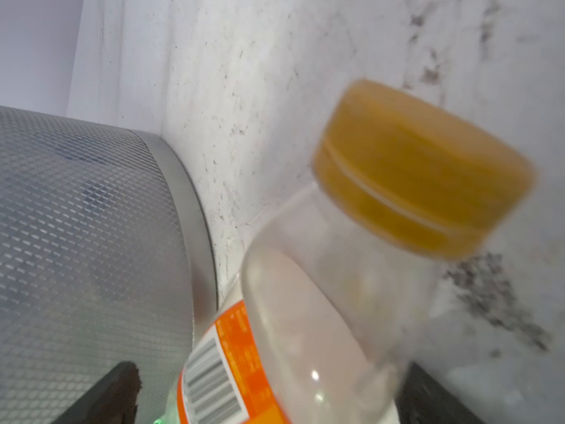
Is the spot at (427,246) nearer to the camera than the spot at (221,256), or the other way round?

The spot at (427,246).

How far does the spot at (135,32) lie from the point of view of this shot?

~21.1 cm.

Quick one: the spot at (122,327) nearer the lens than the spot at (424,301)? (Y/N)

N.

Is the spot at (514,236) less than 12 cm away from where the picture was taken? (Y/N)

Y.

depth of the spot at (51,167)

~12.4 cm.

